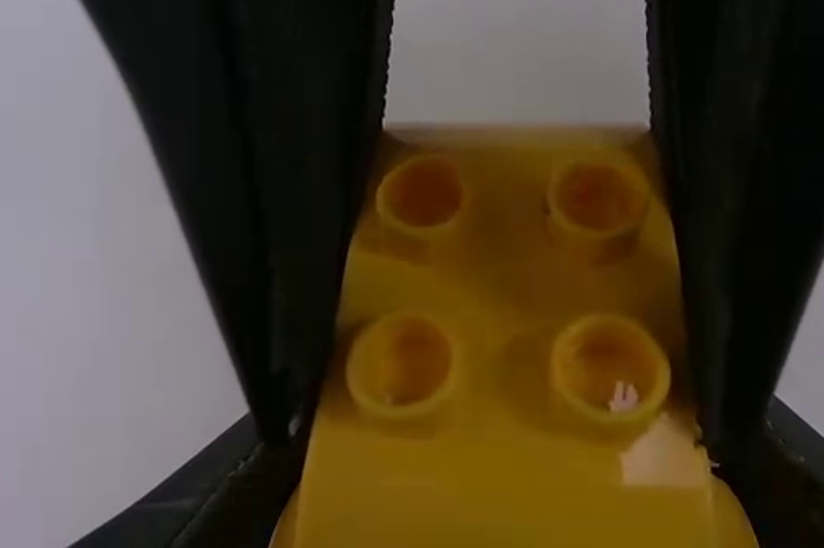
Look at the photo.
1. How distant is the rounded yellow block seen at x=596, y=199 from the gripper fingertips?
4.3 centimeters
